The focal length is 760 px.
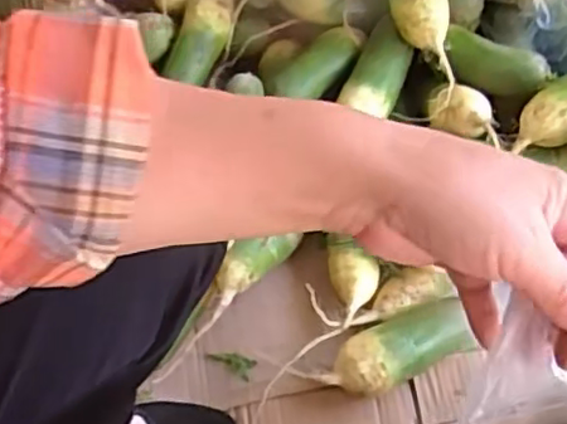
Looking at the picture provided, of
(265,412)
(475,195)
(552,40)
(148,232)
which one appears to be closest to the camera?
(475,195)

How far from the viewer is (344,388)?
67.9 cm

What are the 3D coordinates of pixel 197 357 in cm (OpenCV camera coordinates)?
(-8.2, 14.0, 73.9)

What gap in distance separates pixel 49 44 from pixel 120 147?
50 mm

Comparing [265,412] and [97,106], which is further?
[265,412]

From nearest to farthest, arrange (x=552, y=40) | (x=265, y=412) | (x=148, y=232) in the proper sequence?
1. (x=148, y=232)
2. (x=265, y=412)
3. (x=552, y=40)

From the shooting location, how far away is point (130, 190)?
298mm

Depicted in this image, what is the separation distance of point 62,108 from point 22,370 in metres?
0.143

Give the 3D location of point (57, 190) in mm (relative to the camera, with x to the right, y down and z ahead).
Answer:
(-84, -8, 289)

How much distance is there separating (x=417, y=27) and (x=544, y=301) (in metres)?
0.540

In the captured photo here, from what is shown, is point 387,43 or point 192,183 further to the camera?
point 387,43

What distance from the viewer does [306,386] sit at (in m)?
0.715

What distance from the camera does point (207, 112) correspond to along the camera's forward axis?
30.7 centimetres

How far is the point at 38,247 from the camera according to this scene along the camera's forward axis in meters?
0.295

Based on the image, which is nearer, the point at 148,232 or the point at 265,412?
the point at 148,232

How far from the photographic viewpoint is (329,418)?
69.7 centimetres

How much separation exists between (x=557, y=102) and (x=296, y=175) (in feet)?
1.639

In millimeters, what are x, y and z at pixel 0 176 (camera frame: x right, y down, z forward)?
(-102, -13, 283)

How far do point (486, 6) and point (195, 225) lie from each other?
62.7 centimetres

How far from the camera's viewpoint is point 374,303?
2.390ft

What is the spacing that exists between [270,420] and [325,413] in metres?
0.053

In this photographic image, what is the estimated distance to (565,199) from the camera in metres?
0.306

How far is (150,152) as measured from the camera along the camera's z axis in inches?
11.71
